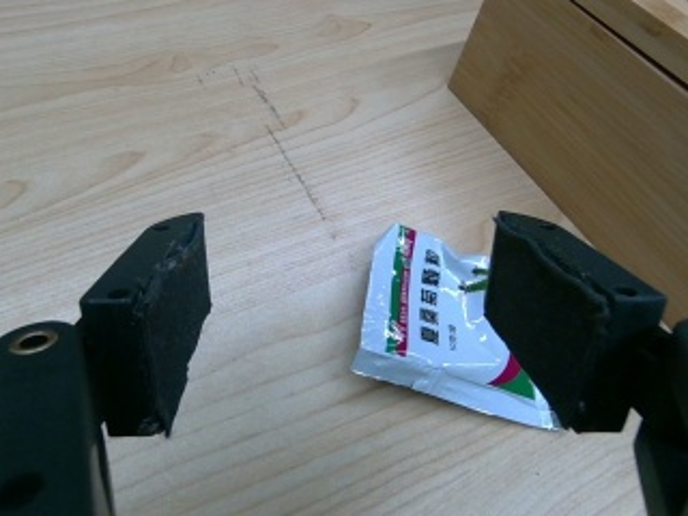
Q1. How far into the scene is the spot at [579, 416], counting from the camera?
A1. About 8.2 centimeters.

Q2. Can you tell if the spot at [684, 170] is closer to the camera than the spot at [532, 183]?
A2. Yes.

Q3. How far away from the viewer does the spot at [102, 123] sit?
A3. About 21.7 centimeters.

